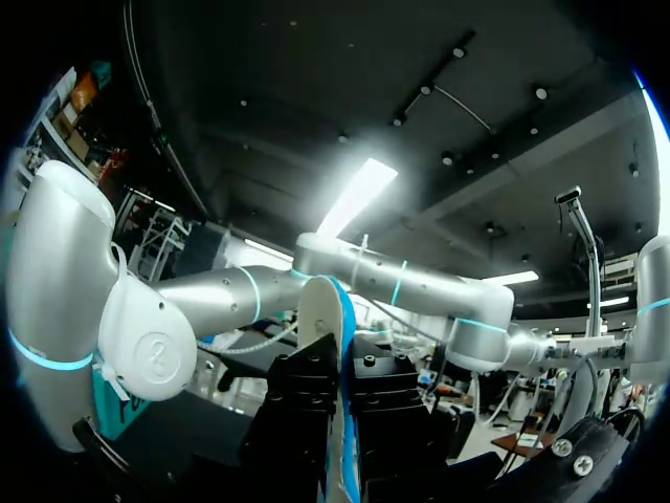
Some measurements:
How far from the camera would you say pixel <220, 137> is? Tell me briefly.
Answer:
Looks like 7.9 ft.
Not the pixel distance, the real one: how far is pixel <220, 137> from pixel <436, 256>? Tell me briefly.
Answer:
About 13.1 ft apart.
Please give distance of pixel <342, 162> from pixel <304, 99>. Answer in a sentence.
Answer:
I get 3.0 ft.
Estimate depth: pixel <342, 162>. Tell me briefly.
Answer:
Estimated at 8.0 ft.
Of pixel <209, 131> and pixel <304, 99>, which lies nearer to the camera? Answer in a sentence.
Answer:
It's pixel <304, 99>.
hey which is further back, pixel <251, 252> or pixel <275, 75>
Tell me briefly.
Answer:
Looks like pixel <251, 252>.
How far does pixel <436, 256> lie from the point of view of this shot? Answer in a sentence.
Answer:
I'd say 12.3 ft.
